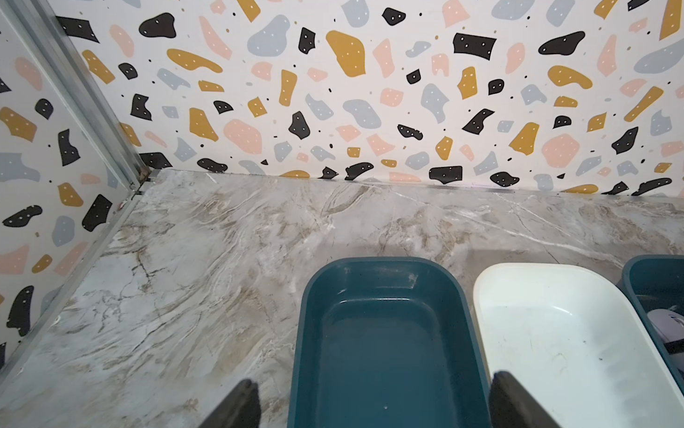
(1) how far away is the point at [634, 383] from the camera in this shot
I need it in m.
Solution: The camera is separated from the point at [634, 383] by 0.266 meters.
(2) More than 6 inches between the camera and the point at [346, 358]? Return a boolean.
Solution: True
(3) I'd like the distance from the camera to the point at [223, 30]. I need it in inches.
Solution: The point at [223, 30] lies at roughly 15.6 inches from the camera.
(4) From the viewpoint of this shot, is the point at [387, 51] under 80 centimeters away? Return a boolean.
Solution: True
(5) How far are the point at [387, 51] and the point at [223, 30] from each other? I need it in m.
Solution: distance from the point at [387, 51] to the point at [223, 30] is roughly 0.203 meters
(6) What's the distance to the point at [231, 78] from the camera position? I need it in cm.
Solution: Looking through the camera, the point at [231, 78] is about 43.8 centimeters away.
